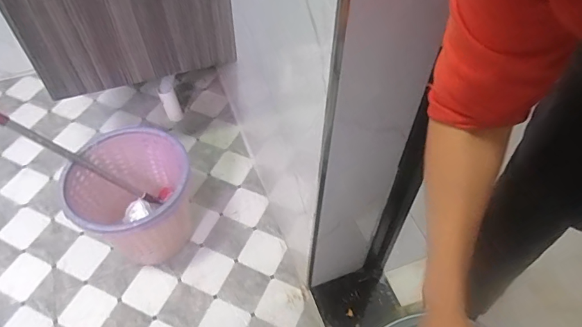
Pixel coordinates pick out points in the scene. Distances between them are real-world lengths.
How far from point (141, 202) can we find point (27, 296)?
1.216ft

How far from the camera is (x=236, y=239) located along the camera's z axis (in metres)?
1.165

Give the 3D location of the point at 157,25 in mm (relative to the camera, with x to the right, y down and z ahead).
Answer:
(-336, -347, 1061)

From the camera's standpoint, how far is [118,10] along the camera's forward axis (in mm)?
975

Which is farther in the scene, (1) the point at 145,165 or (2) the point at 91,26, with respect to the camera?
(1) the point at 145,165

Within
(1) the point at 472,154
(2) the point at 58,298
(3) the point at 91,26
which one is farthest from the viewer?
(2) the point at 58,298

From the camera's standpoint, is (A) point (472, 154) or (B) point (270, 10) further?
(B) point (270, 10)

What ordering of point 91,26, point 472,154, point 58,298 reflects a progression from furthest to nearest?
point 58,298 > point 91,26 > point 472,154

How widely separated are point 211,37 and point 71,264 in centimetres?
70.4

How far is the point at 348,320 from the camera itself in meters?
1.004

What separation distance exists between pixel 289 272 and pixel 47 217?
72.9cm

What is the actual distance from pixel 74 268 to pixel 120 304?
7.14 inches

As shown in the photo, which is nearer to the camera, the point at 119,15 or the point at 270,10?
the point at 119,15

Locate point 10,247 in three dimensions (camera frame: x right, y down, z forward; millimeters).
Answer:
(-772, 230, 1164)

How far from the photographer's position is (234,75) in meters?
1.250

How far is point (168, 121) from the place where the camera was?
1.486m

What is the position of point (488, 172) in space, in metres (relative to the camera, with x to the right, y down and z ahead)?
(0.198, 0.009, 0.423)

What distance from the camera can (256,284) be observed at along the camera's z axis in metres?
1.080

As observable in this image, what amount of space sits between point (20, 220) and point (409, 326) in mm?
1110

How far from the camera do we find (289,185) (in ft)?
4.095

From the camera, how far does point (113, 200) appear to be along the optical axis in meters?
1.082

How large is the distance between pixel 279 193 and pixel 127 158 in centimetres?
43.0

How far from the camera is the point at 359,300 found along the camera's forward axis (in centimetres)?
102.5
